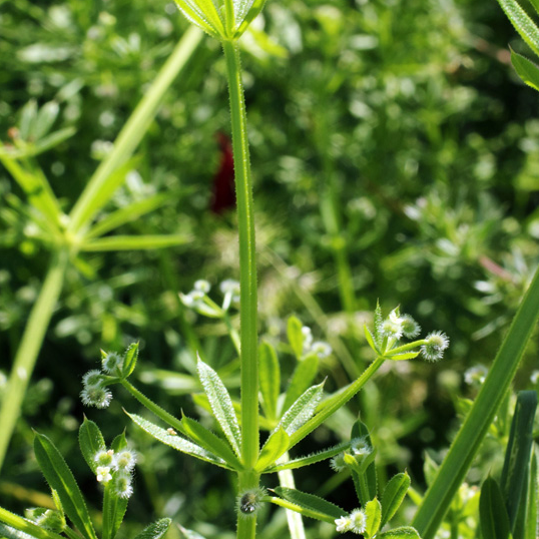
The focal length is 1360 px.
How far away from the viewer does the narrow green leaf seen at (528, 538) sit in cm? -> Its depth is about 21.6 centimetres.
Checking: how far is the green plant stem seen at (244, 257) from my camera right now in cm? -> It's roughly 19.8 centimetres from the lens.
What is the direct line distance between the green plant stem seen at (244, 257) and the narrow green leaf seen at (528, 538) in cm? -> About 6.7 centimetres apart.
